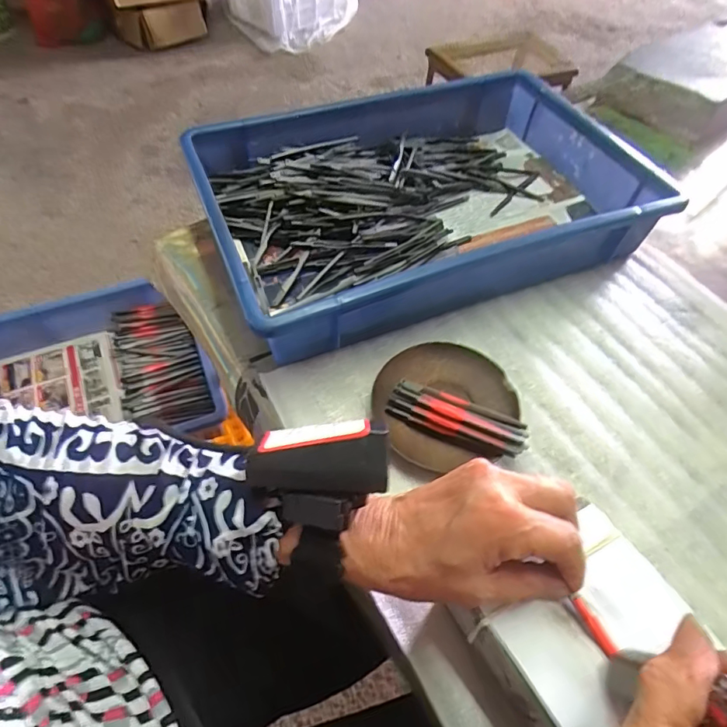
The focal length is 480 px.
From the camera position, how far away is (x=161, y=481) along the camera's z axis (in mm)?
254

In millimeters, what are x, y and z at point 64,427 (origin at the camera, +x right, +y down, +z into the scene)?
(-164, 35, 264)

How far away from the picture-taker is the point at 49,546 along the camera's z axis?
254 mm

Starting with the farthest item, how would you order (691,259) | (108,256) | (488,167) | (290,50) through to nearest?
(290,50) > (108,256) > (488,167) > (691,259)

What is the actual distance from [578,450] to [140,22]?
2.202m

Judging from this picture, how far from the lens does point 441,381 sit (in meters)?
0.410

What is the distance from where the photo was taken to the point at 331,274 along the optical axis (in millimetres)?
474

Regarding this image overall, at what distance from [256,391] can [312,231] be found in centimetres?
18.4

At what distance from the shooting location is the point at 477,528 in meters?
0.224

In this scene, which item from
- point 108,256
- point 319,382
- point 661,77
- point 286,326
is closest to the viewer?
point 286,326

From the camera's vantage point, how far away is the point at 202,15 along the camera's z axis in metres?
1.908

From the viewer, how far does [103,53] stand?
6.279 ft

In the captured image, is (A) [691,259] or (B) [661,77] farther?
(B) [661,77]

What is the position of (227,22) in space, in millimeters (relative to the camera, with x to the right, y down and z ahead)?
(-518, -1304, 1839)

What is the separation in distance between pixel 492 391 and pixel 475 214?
0.765 feet

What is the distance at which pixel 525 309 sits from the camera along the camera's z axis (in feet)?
1.504

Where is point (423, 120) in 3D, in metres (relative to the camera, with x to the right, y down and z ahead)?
(0.071, -0.288, 0.570)

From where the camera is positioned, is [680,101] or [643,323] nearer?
[643,323]

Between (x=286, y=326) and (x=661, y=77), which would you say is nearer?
(x=286, y=326)

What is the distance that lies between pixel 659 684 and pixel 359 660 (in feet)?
0.900

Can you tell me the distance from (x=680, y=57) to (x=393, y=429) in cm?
72.6

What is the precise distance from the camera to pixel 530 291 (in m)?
0.474

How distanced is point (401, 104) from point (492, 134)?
0.162 metres
